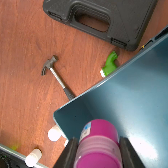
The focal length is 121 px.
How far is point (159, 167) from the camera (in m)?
0.18
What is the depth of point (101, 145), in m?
0.07
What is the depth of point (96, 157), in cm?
6.7
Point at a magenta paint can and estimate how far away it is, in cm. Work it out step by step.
Position in the image: (99, 157)
Opposite edges: (76, 153), (120, 153)
Size in the image = 120 - 76 = 44 px
True size ≈ 2.6 cm
Distance from the camera = focal length × true size / size in the image = 121 × 2.6 / 44 = 7.2 cm
